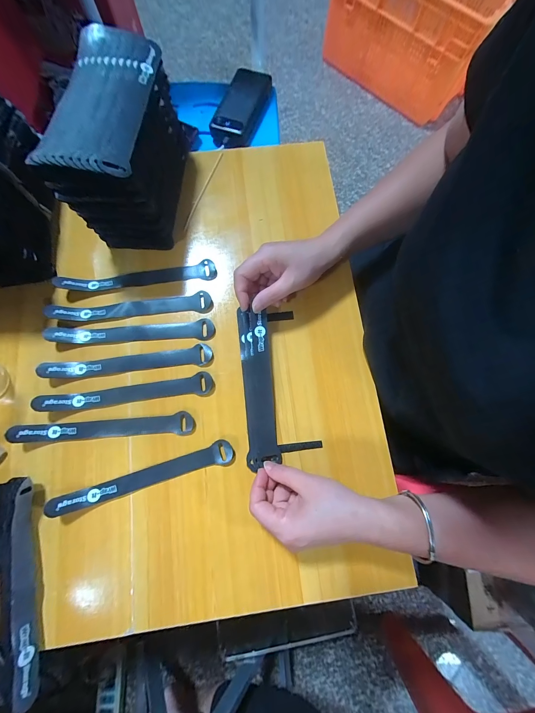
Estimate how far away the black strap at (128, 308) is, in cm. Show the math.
Edges: (44, 313), (212, 301)
True size: about 21.9 cm
Size in the image = sqrt((212 - 44)^2 + (313 - 301)^2) = 168 px
Focal length: about 270 px
Distance = focal length * true size / size in the image = 270 * 21.9 / 168 = 35.2 cm
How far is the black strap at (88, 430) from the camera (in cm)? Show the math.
Edges: (4, 434), (195, 422)
True size: about 22.4 cm
Size in the image = sqrt((195 - 4)^2 + (434 - 422)^2) = 191 px
Distance = focal length * true size / size in the image = 270 * 22.4 / 191 = 31.7 cm
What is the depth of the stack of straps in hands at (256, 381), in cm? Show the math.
Edges: (251, 310), (262, 466)
True size: about 18.7 cm
Size in the image = sqrt((262 - 251)^2 + (466 - 310)^2) = 156 px
Distance = focal length * true size / size in the image = 270 * 18.7 / 156 = 32.4 cm
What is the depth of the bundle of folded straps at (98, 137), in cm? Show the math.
Edges: (107, 25), (108, 247)
True size: about 26.3 cm
Size in the image = sqrt((108 - 107)^2 + (247 - 25)^2) = 222 px
Distance = focal length * true size / size in the image = 270 * 26.3 / 222 = 32.0 cm
